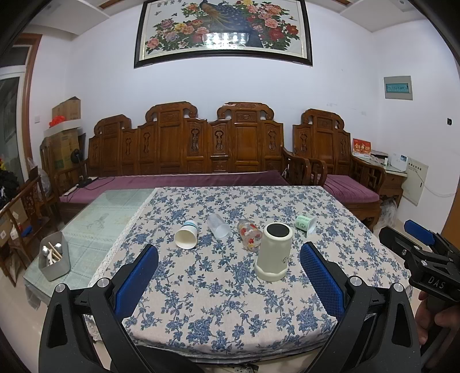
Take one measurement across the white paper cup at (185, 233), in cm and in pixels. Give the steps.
Actual size ≈ 7.2 cm
Edges: (174, 233), (198, 235)
Size in pixels = √((198 − 174)² + (235 − 233)²) = 24 px
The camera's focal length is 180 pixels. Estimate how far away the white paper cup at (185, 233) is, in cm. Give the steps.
Depth = focal length × actual size / size in pixels = 180 × 7.2 / 24 = 54.0 cm
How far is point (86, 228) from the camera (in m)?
0.569
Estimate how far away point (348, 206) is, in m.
1.083
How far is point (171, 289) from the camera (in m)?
0.374
